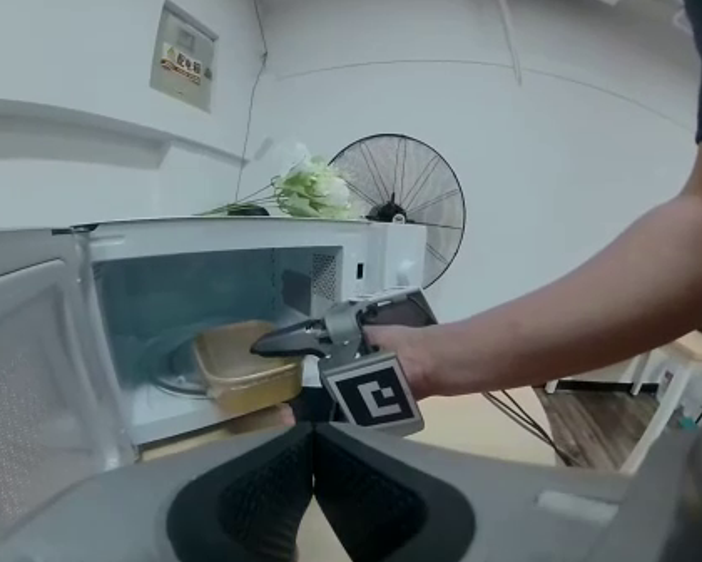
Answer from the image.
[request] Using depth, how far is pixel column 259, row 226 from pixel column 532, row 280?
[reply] about 179 cm
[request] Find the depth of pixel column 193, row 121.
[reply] about 104 cm
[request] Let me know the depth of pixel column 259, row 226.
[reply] about 24 cm
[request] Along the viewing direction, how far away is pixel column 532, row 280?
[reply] about 151 cm
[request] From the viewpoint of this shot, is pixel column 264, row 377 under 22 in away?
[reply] yes
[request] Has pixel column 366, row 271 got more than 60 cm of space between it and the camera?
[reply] no
